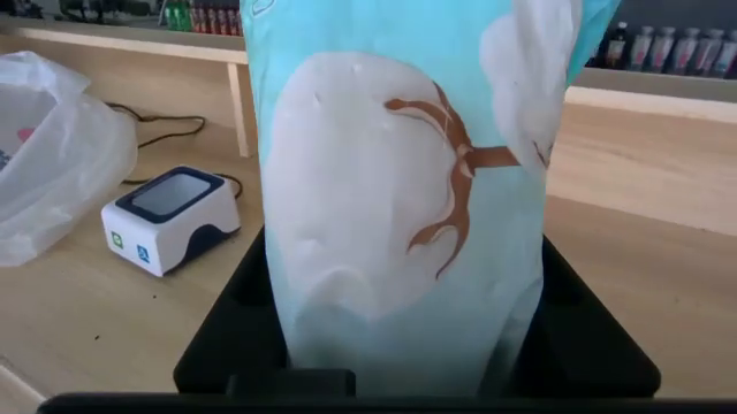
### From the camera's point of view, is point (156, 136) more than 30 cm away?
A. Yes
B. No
A

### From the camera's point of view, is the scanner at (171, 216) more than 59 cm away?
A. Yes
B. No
B

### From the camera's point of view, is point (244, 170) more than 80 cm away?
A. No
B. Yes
A

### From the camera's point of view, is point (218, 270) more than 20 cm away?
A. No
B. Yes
B

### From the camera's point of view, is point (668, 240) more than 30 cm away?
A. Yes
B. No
A

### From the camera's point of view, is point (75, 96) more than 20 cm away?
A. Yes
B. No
A

